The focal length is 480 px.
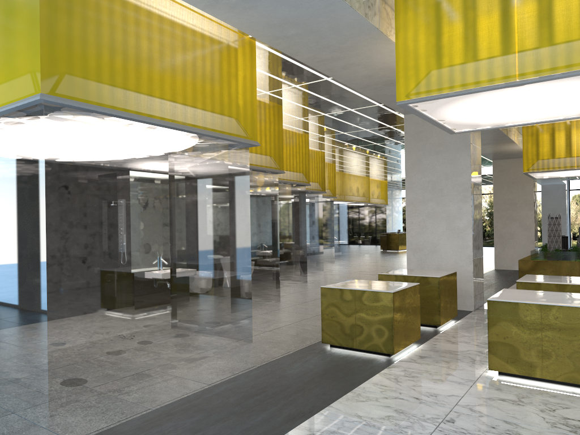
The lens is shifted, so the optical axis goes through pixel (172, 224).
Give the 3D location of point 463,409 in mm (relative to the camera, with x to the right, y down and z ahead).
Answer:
(3550, 2265, 5921)

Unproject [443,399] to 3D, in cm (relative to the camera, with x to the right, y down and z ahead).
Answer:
(351, 227, 629)

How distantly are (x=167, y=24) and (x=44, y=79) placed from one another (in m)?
2.64

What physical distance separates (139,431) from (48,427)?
106 centimetres

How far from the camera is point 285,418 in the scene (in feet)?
18.8

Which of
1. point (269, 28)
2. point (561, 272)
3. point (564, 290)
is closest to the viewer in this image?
point (269, 28)

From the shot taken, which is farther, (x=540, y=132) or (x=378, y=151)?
(x=378, y=151)

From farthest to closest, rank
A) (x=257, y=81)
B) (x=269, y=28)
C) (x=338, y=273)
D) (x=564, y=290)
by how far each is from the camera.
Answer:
(x=338, y=273), (x=257, y=81), (x=564, y=290), (x=269, y=28)

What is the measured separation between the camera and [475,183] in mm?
12933

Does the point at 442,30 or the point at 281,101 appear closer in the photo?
the point at 442,30

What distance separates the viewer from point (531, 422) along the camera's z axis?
5.53 meters

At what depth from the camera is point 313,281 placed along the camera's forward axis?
776 inches

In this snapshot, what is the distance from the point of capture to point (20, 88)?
6198 millimetres

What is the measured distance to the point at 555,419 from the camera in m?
5.60

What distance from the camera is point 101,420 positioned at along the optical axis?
5732 millimetres

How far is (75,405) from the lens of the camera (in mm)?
6237

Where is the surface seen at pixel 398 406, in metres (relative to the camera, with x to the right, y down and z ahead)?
(2.82, 2.28, 6.06)

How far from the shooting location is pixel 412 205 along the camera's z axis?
44.3 feet

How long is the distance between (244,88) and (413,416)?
6136 millimetres

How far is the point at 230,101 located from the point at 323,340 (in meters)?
4.72

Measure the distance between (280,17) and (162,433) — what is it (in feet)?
19.4

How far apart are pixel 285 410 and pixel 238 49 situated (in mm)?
6381

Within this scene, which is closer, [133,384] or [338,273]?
[133,384]
